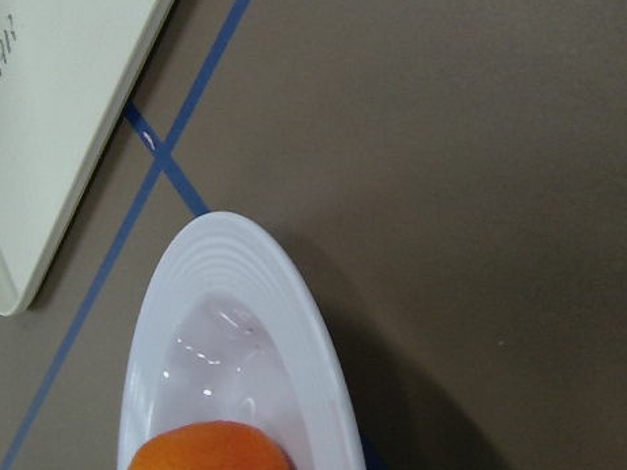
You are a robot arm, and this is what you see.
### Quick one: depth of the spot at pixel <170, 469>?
~19.5 cm.

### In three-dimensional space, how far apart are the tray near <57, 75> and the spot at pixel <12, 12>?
~11.0 cm.

